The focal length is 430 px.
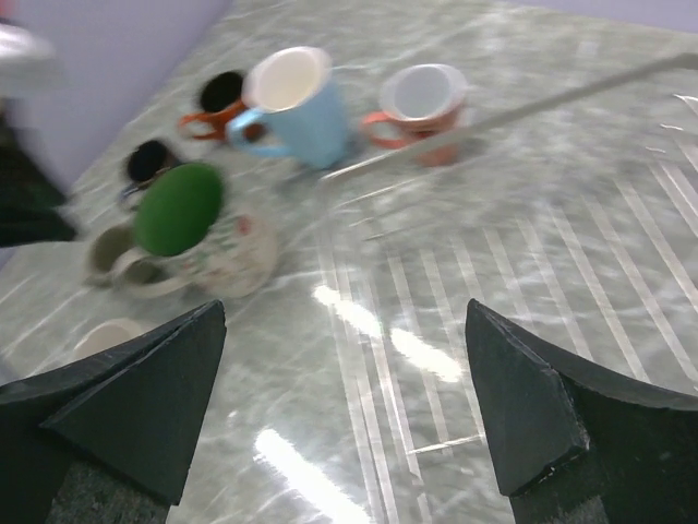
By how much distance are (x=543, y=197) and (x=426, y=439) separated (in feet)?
0.817

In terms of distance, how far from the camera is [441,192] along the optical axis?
0.445 metres

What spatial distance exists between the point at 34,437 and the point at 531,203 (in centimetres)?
41.9

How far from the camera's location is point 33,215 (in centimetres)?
33.1

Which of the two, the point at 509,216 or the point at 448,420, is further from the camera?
the point at 509,216

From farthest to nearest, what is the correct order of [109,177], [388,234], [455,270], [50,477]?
[109,177], [388,234], [455,270], [50,477]

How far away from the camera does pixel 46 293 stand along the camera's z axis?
21.40 inches

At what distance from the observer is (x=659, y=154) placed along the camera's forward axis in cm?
39.8

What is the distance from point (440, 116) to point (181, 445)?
339 millimetres

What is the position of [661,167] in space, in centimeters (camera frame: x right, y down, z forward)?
(28.1, -8.5, 39.2)

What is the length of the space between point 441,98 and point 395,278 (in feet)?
0.585

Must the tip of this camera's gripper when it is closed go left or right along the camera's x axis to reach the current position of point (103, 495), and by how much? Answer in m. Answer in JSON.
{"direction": "left", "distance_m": 0.043}

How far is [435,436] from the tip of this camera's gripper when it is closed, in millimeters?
249

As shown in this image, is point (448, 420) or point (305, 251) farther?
point (305, 251)

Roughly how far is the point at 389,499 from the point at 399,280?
0.621ft

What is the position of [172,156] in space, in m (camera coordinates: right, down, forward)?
(-0.202, -0.113, 0.467)

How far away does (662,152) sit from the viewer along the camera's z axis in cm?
39.8

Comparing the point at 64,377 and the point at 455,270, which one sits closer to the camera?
the point at 64,377

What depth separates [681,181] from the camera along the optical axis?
1.253 ft

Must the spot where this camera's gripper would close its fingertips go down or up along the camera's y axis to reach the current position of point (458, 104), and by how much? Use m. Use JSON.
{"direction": "up", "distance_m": 0.159}

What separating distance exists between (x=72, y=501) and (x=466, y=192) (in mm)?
412

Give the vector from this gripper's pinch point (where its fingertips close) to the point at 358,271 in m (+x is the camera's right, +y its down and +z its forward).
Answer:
(0.006, -0.007, 0.285)

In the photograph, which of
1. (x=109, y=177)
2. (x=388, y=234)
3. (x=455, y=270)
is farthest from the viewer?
(x=109, y=177)

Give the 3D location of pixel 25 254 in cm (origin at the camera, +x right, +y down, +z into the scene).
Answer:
(-45.7, -0.6, 58.4)

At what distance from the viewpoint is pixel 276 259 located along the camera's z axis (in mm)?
458

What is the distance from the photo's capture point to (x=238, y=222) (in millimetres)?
390

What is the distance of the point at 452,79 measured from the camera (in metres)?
0.392
